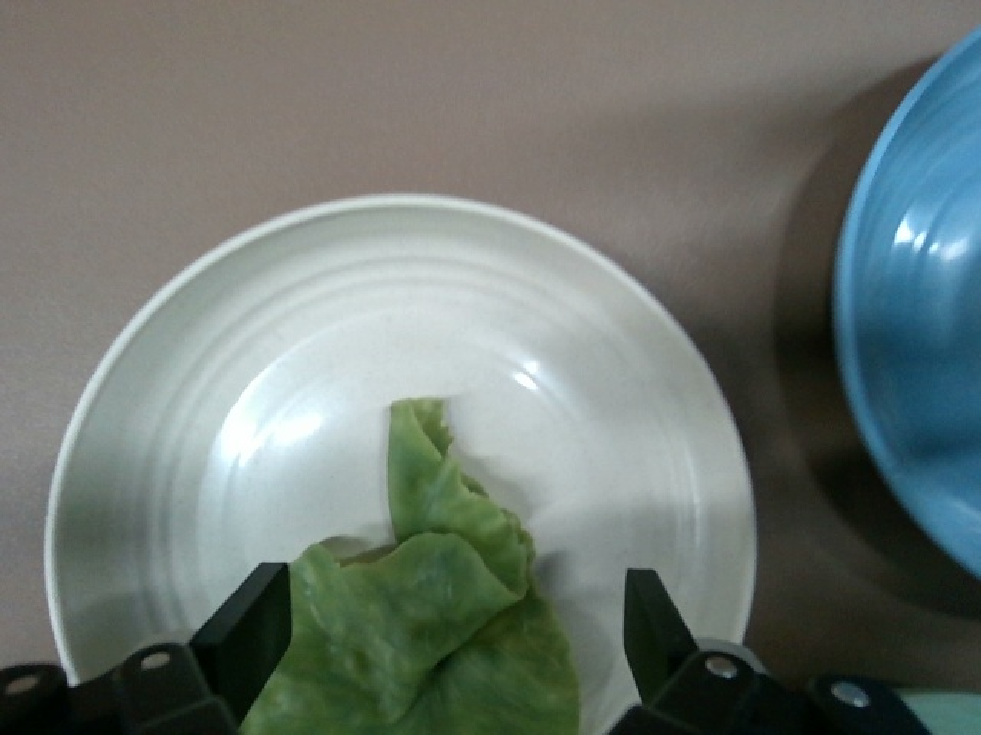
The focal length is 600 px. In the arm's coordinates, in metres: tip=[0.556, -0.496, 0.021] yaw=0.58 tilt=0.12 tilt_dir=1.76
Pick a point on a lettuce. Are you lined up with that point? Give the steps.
Lettuce: pixel (429, 611)
Where the gripper would land: (458, 596)
Gap right in the image ≈ -0.008 m
Gap up in the image ≈ -0.003 m
Image right, in the arm's axes = (cos(yaw), sin(yaw)) = (cos(0.58), sin(0.58)) = (0.836, 0.548)
Image up, in the arm's axes = (-sin(yaw), cos(yaw)) = (-0.548, 0.836)
Move = gap right × image right + gap up × image up = -0.008 × (0.836, 0.548) + (-0.003) × (-0.548, 0.836) = (-0.005, -0.007) m
Goal = tip + move = (0.556, -0.496) + (-0.005, -0.007) = (0.551, -0.503) m
Distance to move = √((-0.005)² + (-0.007)²) = 0.009 m
Lined up (within 0.02 m)? 0.009 < 0.02, so yes
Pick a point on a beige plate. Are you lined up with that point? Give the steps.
Beige plate: pixel (308, 352)
Where the gripper would land: (458, 596)
Gap right in the image ≈ -0.044 m
Gap up in the image ≈ 0.071 m
Image right, in the arm's axes = (cos(yaw), sin(yaw)) = (cos(0.58), sin(0.58)) = (0.836, 0.548)
Image up, in the arm's axes = (-sin(yaw), cos(yaw)) = (-0.548, 0.836)
Move = gap right × image right + gap up × image up = -0.044 × (0.836, 0.548) + 0.071 × (-0.548, 0.836) = (-0.076, 0.035) m
Goal = tip + move = (0.556, -0.496) + (-0.076, 0.035) = (0.480, -0.461) m
Distance to move = √((-0.076)² + 0.035²) = 0.084 m
Lined up (within 0.02 m)? 0.084 ≥ 0.02, so no
